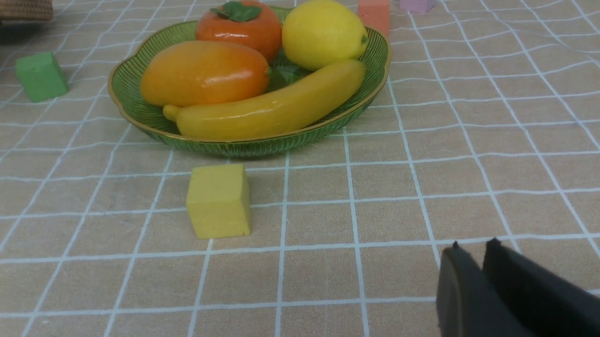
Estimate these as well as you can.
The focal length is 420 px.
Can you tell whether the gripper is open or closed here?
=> It looks closed or nearly closed
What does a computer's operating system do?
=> It manages the computer's hardware and lets other programs run.
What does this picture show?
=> A green oval dish of fruit, including a banana-like yellow one, sits on a checked cloth with colored blocks around it and a dark gripper at the lower right.
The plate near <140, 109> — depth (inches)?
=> 14 inches
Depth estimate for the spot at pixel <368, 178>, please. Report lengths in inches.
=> 13 inches
